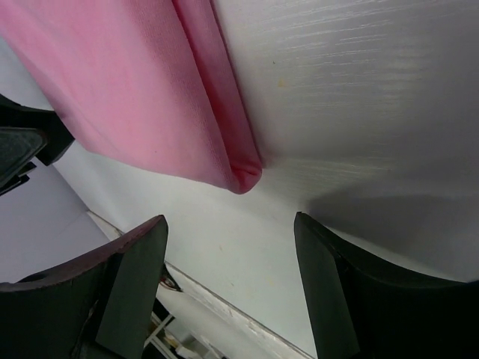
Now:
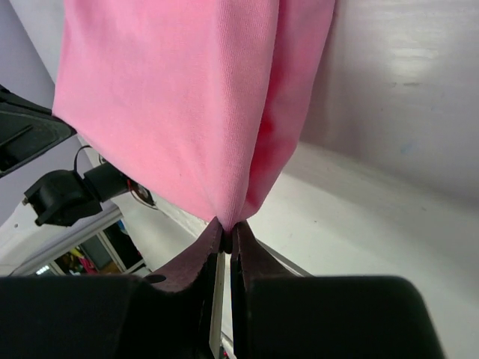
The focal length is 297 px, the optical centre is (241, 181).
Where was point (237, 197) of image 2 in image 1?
moved
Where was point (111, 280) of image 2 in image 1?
on the gripper
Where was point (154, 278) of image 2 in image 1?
on the gripper
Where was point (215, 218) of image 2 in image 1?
on the gripper
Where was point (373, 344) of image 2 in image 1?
on the gripper
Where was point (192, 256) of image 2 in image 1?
on the gripper
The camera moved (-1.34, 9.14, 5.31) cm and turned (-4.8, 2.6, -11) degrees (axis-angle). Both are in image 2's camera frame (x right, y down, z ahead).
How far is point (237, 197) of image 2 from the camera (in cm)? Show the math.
In image 1: it moved, so can't triangulate
Depth ≈ 13.0 cm
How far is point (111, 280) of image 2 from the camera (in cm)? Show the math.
In image 1: it moves with the camera, so can't triangulate
Depth ≈ 3.3 cm
